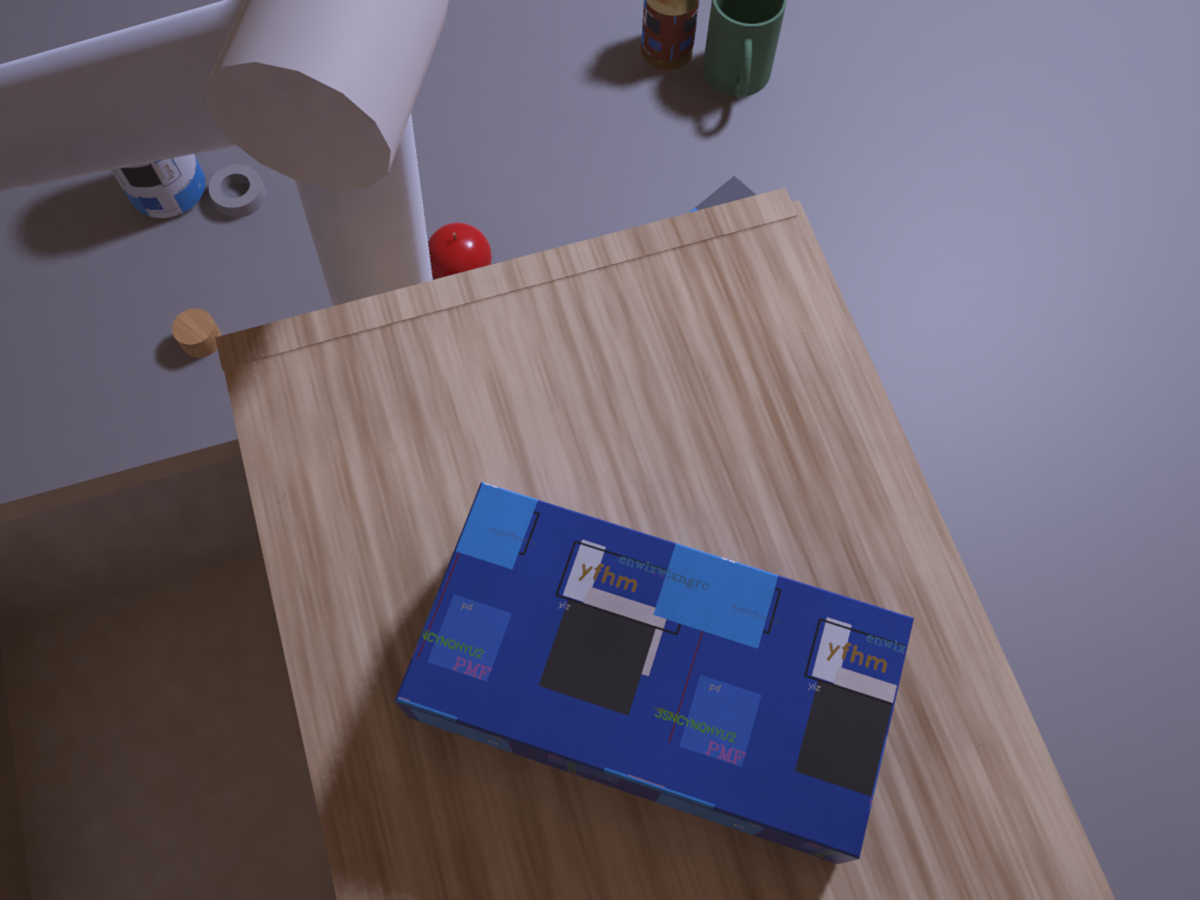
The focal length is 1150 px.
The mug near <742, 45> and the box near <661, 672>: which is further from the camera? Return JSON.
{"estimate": "mug"}
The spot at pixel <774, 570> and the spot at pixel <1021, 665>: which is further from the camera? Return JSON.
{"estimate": "spot at pixel <1021, 665>"}
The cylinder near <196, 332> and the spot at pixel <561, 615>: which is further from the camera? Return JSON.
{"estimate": "cylinder near <196, 332>"}
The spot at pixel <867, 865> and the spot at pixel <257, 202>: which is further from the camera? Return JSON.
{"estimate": "spot at pixel <257, 202>"}
